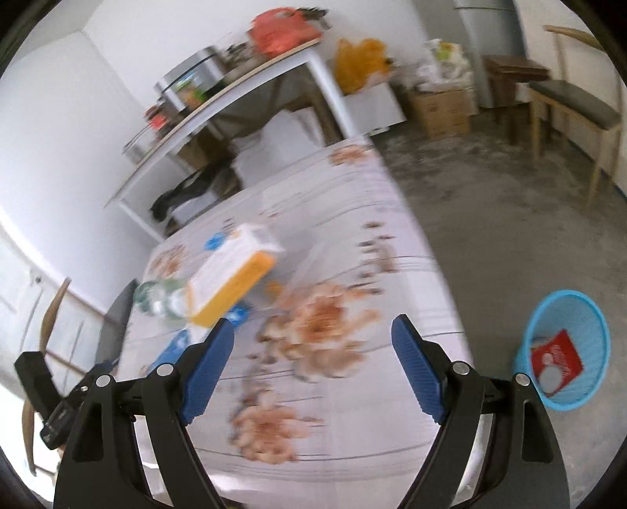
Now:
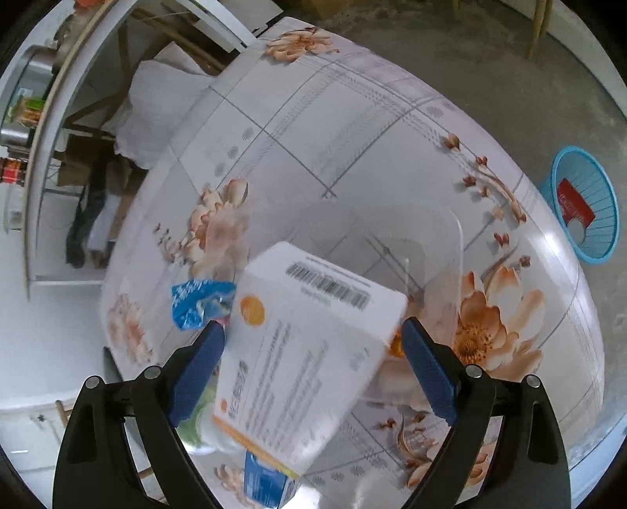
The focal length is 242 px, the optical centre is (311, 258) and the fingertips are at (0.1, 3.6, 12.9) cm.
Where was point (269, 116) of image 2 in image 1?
[310, 189]
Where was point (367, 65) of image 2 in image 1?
[369, 178]
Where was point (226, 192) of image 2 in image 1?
[270, 217]
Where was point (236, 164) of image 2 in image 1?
[283, 206]
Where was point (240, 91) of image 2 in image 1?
[310, 170]
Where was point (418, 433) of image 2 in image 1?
[263, 373]
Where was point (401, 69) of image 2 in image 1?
[391, 185]
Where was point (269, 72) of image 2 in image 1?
[325, 166]
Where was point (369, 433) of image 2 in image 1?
[242, 359]
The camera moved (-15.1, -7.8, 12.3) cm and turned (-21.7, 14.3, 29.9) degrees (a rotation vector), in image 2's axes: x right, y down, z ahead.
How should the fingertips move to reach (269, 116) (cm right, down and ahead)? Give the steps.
In image 1: (310, 189)
Lens distortion: noticeable, but triangulation still works here
Without the rotation = (310, 189) rotated by (21.7, -14.3, -29.9) degrees = (171, 100)
Parallax in x = 171 - 269 = -98 px
Pixels from centre = 171 - 311 = -140 px
Depth = (focal length · move right - pixels from centre · move ahead) / parallax = (242 · (-15.1) - (-140) · 12.3) / (-98) = (-3654.2 - (-1722)) / (-98) = -1932.2 / (-98) = 19.7 cm
Right of the camera ≈ -4.0 cm
Down from the camera ≈ -13.4 cm
From the fingertips = (right, down, depth) - fingertips = (-4.0, -13.4, 19.7) - (0.1, 3.6, 12.9) = (-4.1, -17.0, 6.8) cm
Between the fingers? no
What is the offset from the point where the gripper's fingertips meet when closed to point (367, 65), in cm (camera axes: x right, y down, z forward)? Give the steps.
In image 1: (369, 178)
Lens distortion: too large to triangulate
Depth ≈ 17.0 cm
Right of the camera ≈ 5.3 cm
Down from the camera ≈ -18.4 cm
From the fingertips = (right, down, depth) - fingertips = (5.3, -18.4, 17.0) - (0.1, 3.6, 12.9) = (5.2, -22.0, 4.1) cm
Between the fingers? no
